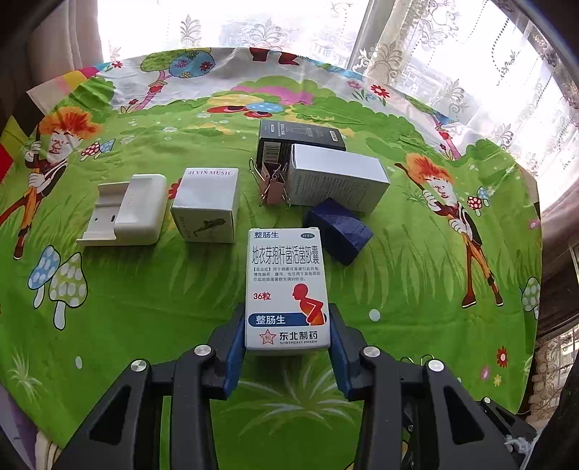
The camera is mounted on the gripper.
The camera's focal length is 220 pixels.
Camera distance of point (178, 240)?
Approximately 15.7 cm.

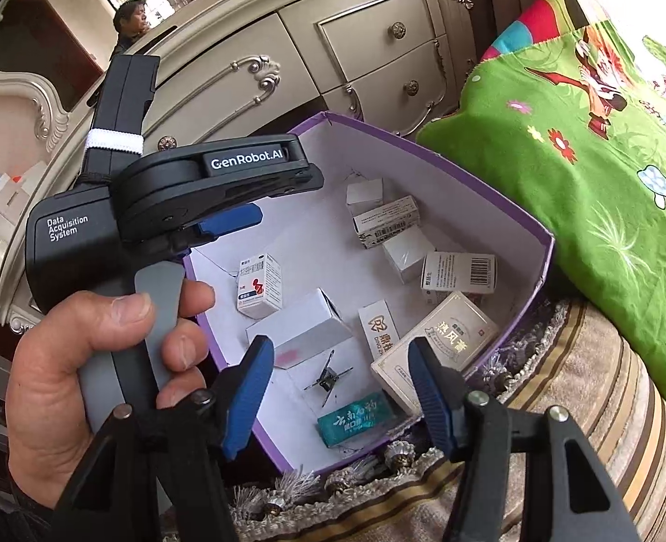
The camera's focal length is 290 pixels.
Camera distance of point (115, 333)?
Approximately 7.6 cm.

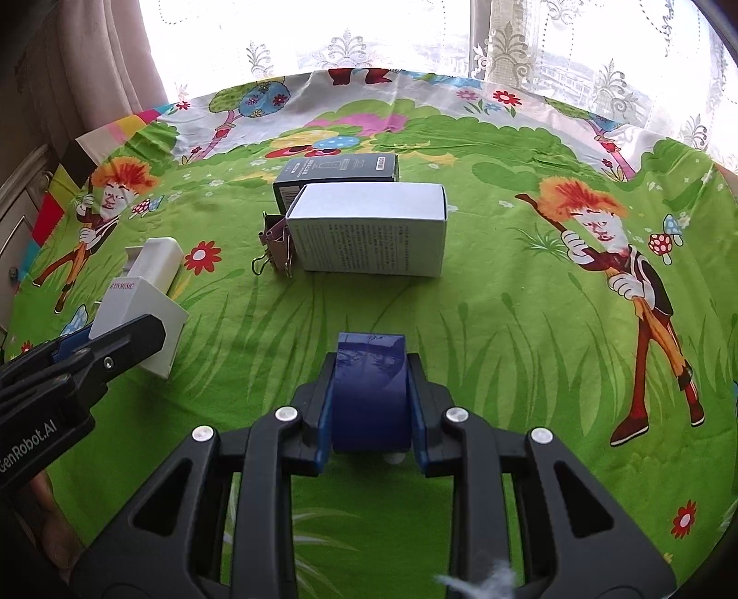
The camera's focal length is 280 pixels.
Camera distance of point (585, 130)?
Approximately 27.9 cm.

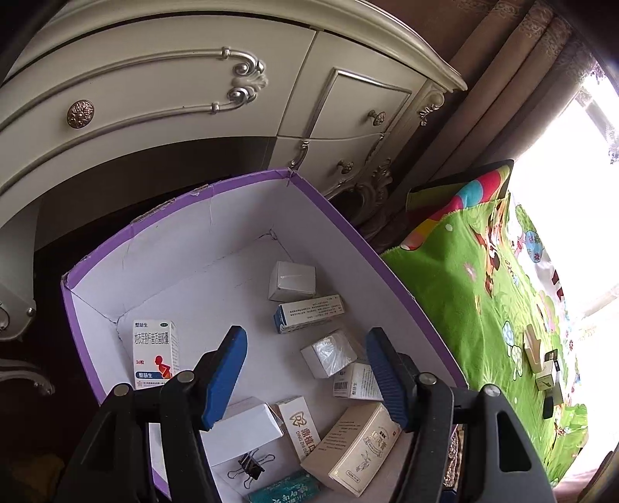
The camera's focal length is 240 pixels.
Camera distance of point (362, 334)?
Approximately 27.2 cm.

